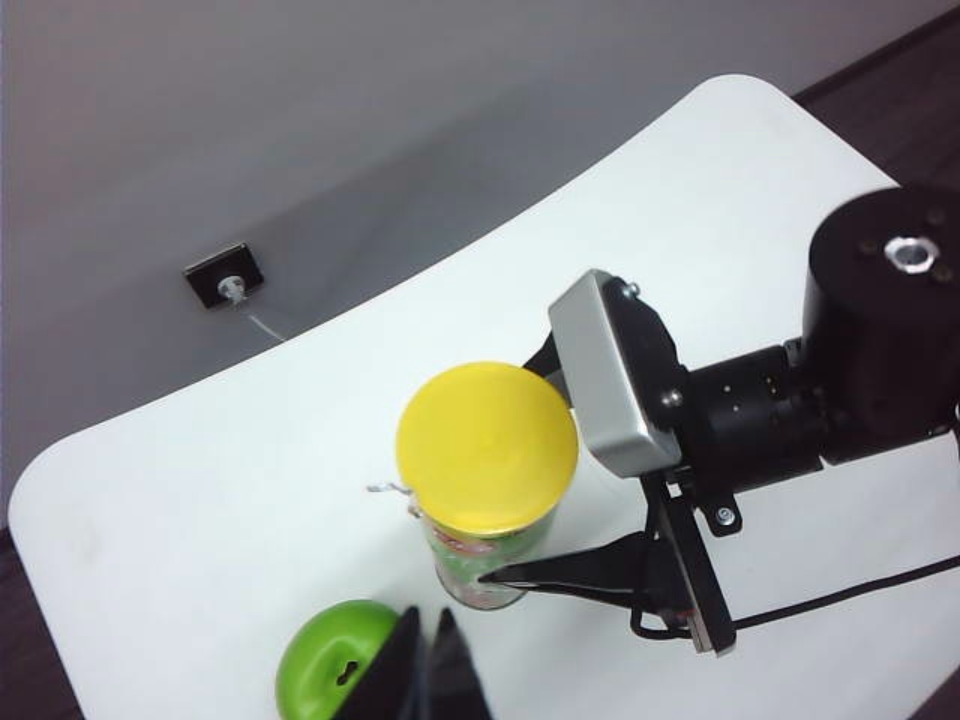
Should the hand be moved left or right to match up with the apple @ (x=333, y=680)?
Left.
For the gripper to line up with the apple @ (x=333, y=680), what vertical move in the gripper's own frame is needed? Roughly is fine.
23cm down.
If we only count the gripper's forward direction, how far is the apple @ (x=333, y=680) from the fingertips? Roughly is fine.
Approx. 16cm.
